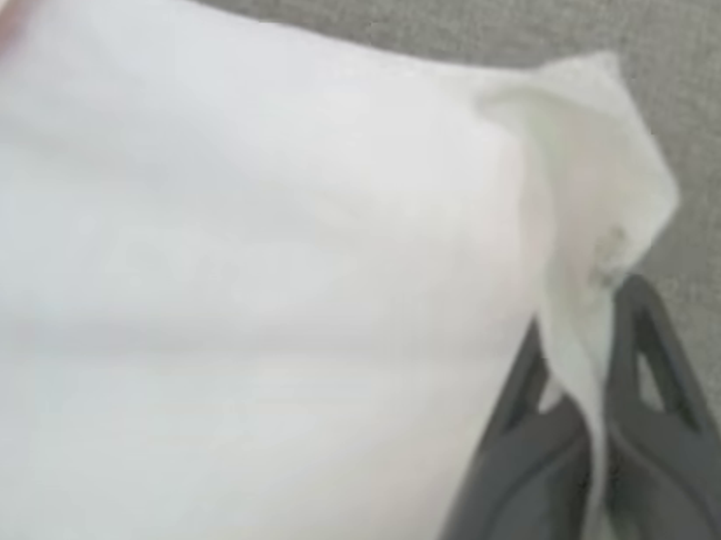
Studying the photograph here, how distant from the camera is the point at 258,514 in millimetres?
158

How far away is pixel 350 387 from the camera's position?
164 mm

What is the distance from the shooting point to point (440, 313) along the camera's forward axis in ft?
0.543

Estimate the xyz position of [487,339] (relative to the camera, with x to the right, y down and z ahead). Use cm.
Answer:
(2.3, 1.3, 16.0)

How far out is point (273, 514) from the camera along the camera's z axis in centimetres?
15.7

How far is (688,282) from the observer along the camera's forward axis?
0.555 feet

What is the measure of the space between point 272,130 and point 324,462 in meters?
0.064

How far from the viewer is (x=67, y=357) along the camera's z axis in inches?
6.66

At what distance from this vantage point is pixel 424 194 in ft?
0.559

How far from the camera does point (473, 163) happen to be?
16.9cm

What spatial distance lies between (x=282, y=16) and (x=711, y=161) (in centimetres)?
9.5

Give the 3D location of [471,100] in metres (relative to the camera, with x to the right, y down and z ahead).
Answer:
(0.022, -0.034, 0.171)

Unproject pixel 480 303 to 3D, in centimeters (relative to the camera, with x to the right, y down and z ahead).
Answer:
(2.3, 0.6, 16.4)

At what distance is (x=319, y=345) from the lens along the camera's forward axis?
6.58 inches

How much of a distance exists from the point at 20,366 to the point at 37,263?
1.8 centimetres

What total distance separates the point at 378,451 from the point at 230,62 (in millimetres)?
81

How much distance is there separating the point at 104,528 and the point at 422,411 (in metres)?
0.056
